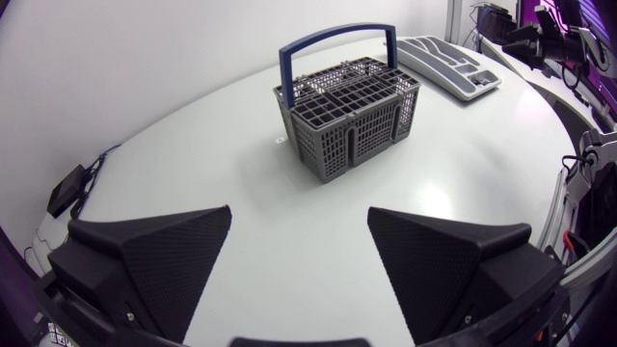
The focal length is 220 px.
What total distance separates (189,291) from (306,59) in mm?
777

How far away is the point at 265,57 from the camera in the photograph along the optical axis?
2.300 ft

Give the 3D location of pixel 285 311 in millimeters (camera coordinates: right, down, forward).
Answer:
(-17, 199, 231)

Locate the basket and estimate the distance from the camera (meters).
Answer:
(352, 106), 0.305 meters

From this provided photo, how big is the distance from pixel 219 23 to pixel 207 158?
42.9 centimetres

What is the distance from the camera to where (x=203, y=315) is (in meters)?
0.231

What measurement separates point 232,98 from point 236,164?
0.274 m

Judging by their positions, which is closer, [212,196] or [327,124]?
[327,124]

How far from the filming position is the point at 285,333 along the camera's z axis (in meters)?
0.209

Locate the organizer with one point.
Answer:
[448, 63]

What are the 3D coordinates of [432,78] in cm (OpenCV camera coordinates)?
(38.4, -22.7, 51.7)

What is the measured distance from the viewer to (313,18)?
0.683m

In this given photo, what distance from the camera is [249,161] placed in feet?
1.394

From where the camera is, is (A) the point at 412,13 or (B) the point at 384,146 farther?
(A) the point at 412,13

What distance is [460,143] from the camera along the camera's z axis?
14.36 inches

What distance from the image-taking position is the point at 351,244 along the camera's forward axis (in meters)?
0.283

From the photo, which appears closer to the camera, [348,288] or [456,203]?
[348,288]

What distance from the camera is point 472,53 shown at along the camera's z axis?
2.226 feet

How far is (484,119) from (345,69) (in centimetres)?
38.5
